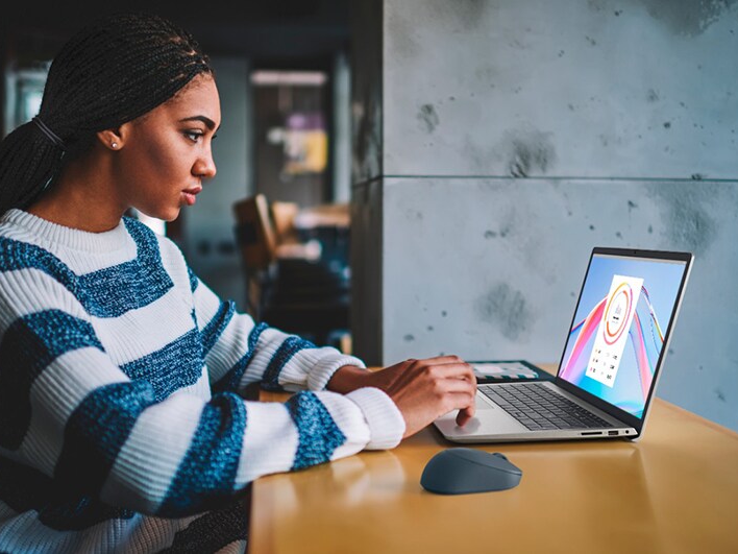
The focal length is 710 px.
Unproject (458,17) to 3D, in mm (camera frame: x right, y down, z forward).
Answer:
(222, -647, 1778)

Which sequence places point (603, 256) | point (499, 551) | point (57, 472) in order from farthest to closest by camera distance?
1. point (603, 256)
2. point (57, 472)
3. point (499, 551)

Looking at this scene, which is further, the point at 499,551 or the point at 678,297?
the point at 678,297

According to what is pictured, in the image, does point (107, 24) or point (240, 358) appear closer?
point (107, 24)

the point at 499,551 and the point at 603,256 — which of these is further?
the point at 603,256

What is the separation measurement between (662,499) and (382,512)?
1.10 ft

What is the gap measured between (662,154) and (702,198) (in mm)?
160

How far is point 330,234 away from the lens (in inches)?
304

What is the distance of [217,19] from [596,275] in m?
6.60

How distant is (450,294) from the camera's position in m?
1.84

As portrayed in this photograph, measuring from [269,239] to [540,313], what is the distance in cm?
244

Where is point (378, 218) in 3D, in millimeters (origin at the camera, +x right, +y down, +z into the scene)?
(26, -154, 1878)

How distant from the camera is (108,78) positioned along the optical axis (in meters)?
1.07

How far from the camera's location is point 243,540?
1.12 metres

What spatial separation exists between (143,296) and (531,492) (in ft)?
2.30

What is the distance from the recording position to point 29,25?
18.8ft

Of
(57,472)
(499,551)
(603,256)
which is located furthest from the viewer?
(603,256)

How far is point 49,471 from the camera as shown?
88 cm

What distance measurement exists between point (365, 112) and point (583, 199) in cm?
69

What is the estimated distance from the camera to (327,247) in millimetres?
8188

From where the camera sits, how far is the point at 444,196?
1.81 metres

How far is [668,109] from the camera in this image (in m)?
1.84

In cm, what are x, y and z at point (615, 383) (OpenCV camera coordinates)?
(39, 17, 113)
